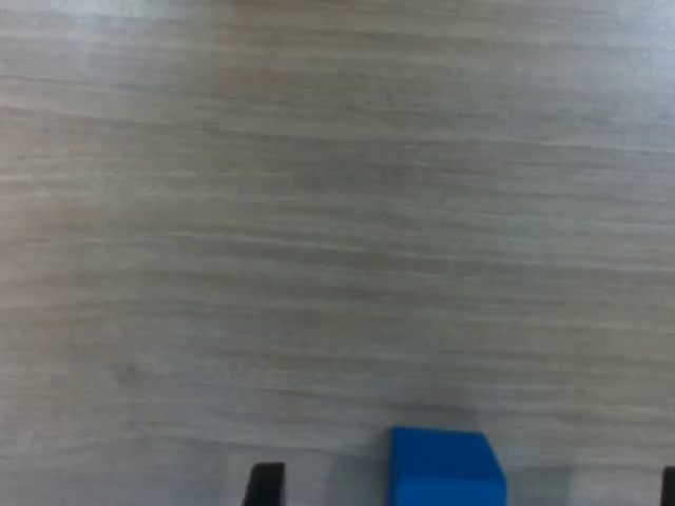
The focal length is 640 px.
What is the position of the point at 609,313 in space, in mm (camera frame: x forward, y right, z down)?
(166, 70, 15)

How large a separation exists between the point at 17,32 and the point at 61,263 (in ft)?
0.184

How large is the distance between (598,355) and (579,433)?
0.022m

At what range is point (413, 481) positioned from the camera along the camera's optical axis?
0.147 meters

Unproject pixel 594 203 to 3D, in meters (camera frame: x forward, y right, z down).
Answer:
(0.161, 0.064, -0.013)

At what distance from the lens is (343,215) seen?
0.162 meters

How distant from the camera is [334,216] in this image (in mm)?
162

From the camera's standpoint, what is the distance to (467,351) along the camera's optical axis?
0.552 ft

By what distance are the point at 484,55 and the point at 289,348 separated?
0.287 feet

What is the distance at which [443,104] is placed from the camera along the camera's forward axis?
0.156 meters

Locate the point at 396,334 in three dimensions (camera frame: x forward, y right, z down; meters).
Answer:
(0.168, 0.016, 0.021)

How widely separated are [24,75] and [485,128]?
0.366ft

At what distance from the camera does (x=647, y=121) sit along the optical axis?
0.157 meters

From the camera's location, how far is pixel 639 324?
0.167m

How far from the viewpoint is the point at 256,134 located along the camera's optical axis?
15.8 cm

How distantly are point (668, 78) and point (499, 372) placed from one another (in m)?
0.083

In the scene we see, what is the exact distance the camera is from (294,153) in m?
0.159

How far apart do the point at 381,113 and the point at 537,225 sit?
48 mm
